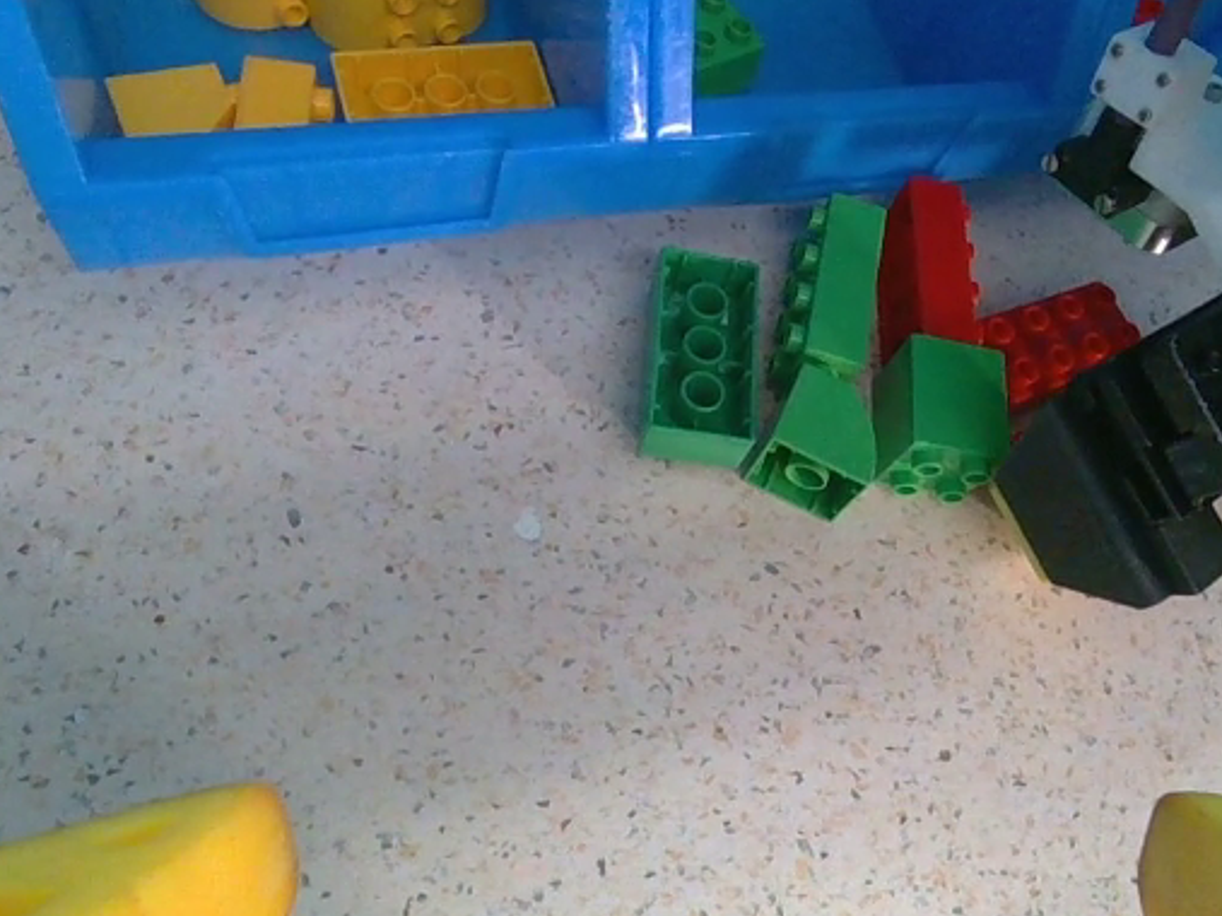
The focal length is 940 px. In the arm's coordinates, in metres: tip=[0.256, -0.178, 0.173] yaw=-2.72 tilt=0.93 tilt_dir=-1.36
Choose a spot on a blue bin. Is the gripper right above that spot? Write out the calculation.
Blue bin: at (533, 181)
Spot straight below the gripper: (544, 890)
Offset right in the image ~ -0.023 m
Offset up in the image ~ 0.183 m
Image right, in the arm's axes = (cos(yaw), sin(yaw)) = (cos(-2.72), sin(-2.72)) = (-0.912, -0.409)
Image up, in the arm's axes = (-sin(yaw), cos(yaw)) = (0.409, -0.912)
Move = offset right * image right + offset up * image up = -0.023 * (-0.912, -0.409) + 0.183 * (0.409, -0.912) = (0.096, -0.157) m
New position = tip + move = (0.256, -0.178) + (0.096, -0.157) = (0.352, -0.335) m
Distance to move = sqrt(0.096**2 + (-0.157)**2) = 0.184 m
Lined up (within 0.02 m)? 0.184 >= 0.02, so no
